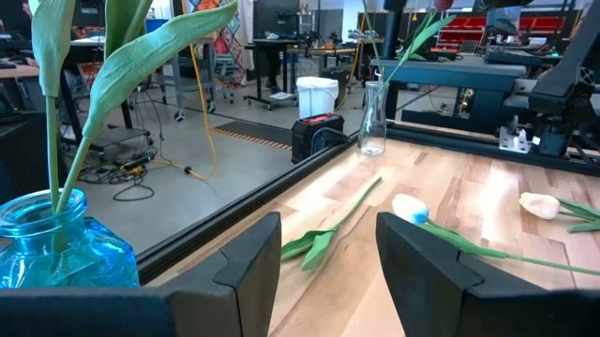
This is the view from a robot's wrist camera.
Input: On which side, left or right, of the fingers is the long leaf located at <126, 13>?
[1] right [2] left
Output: [2]
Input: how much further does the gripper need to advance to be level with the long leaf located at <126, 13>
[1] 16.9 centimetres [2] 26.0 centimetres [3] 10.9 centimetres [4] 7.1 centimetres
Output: [4]
